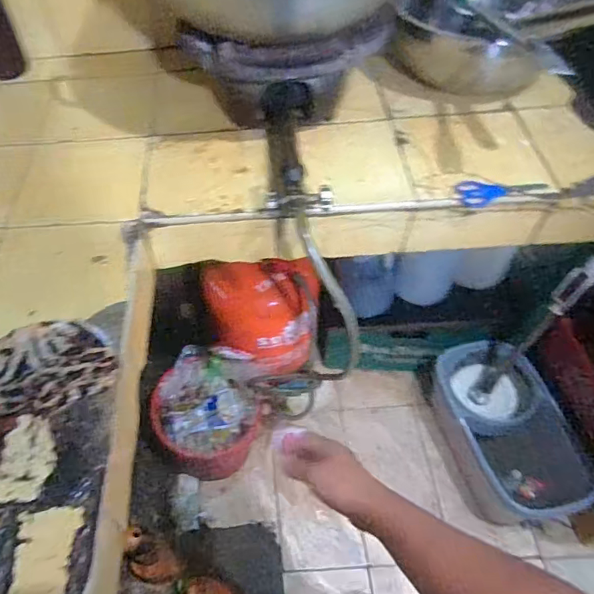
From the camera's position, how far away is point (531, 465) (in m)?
1.247

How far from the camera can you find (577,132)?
2.624ft

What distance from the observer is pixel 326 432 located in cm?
133.6

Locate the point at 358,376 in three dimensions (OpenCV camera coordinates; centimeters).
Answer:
(16.4, 22.1, 142.0)

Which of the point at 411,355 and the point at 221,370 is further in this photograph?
the point at 411,355

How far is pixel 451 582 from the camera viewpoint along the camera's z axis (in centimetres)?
39.4

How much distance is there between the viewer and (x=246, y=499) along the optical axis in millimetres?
1240

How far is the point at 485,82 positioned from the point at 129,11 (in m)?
0.618

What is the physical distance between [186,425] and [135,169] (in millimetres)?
594

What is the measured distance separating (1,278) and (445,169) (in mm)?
637

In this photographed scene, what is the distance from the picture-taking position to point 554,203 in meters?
0.764

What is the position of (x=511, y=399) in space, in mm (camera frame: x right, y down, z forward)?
(497, 243, 1257)

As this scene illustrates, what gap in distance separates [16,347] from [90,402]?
0.121 metres

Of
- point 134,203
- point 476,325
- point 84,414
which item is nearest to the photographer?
point 84,414

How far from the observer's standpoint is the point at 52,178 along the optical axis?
74.7 cm

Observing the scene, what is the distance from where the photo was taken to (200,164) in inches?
30.48

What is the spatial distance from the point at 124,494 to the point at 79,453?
0.088 metres

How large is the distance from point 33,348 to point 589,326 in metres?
1.042

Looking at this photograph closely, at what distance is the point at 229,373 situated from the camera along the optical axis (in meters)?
1.169

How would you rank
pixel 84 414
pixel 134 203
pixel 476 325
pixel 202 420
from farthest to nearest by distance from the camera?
pixel 476 325
pixel 202 420
pixel 134 203
pixel 84 414

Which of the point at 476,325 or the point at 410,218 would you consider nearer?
the point at 410,218

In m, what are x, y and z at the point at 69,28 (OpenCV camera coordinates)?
(-0.415, -0.487, 0.891)

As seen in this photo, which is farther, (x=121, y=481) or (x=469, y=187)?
(x=469, y=187)
